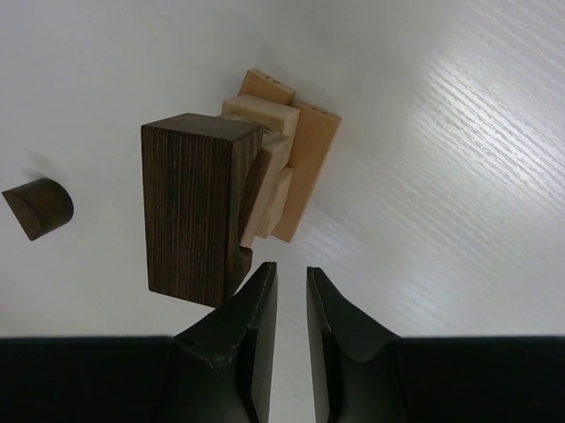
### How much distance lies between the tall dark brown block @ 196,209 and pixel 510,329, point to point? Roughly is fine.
I'd say 8 in.

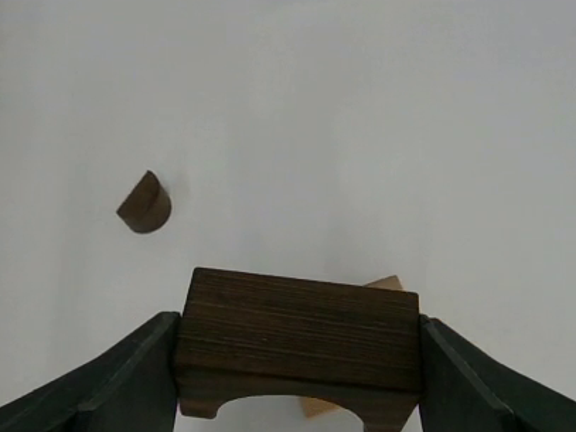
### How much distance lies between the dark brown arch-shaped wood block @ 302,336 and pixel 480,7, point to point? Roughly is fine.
I'd say 15 in.

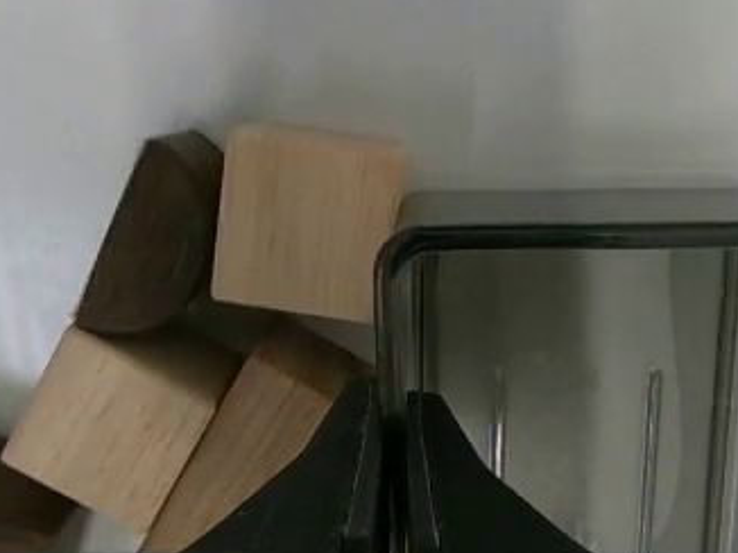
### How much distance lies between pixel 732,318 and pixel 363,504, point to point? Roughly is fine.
I'd say 4 in.

